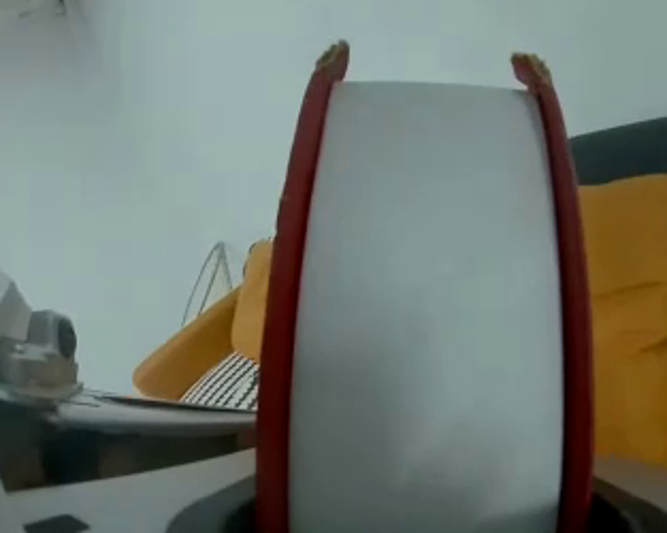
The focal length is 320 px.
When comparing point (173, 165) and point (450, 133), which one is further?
point (173, 165)

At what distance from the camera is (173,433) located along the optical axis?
0.13 m

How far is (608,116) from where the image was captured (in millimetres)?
325

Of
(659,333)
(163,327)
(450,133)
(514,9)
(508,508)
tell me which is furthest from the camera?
(163,327)

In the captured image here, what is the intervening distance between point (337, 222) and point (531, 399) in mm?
64

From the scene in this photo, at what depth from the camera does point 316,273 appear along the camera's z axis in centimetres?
8.0

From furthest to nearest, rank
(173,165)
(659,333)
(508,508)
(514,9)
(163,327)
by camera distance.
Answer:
(163,327)
(173,165)
(514,9)
(659,333)
(508,508)

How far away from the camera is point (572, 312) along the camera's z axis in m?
0.06

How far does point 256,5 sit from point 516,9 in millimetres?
615

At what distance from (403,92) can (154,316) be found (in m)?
2.21

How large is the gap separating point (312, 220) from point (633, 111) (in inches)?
19.74

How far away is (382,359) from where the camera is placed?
71 mm

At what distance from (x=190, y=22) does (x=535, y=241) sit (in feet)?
3.98

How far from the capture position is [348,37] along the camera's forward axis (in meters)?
0.58

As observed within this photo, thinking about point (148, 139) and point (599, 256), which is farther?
point (148, 139)

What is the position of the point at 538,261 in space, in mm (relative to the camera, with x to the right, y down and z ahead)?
(49, -2, 67)

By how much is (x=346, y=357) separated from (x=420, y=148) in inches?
2.27

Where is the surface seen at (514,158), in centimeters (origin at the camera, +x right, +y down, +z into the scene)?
(4.7, -3.0, 7.5)

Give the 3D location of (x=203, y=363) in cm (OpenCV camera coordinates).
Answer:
(-48.0, 34.0, 117.5)

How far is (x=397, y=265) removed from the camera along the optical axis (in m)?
0.08

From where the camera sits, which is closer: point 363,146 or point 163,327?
point 363,146

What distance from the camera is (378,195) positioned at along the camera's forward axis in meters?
0.08

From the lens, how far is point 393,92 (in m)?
0.09
